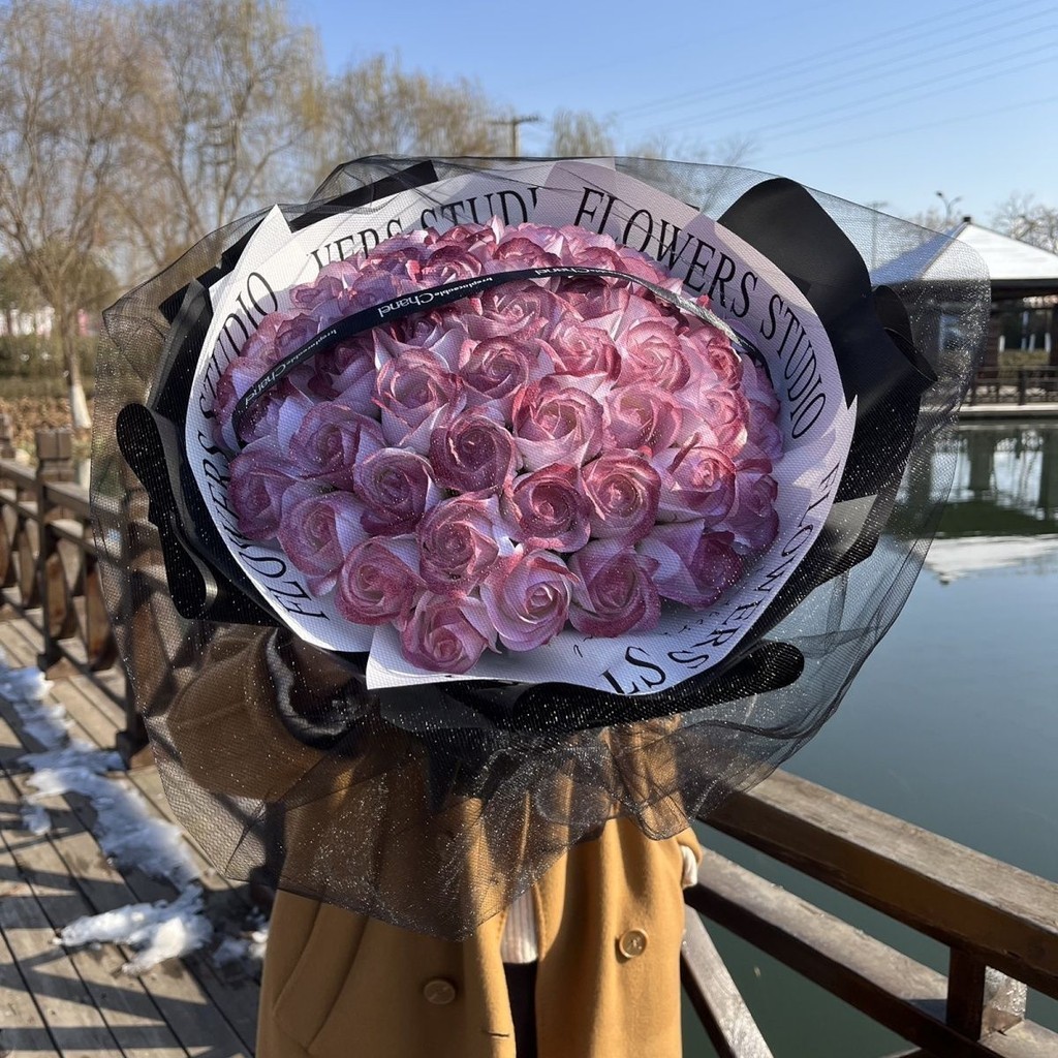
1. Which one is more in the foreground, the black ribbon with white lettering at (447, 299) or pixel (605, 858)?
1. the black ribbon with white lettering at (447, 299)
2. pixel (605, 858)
1.
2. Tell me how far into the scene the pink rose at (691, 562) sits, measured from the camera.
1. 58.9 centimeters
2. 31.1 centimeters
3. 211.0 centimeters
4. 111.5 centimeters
4.
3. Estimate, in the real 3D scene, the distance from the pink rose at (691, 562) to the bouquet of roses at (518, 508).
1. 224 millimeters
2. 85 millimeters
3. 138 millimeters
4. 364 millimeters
3.
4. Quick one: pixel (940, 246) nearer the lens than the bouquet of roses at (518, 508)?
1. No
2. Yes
1.
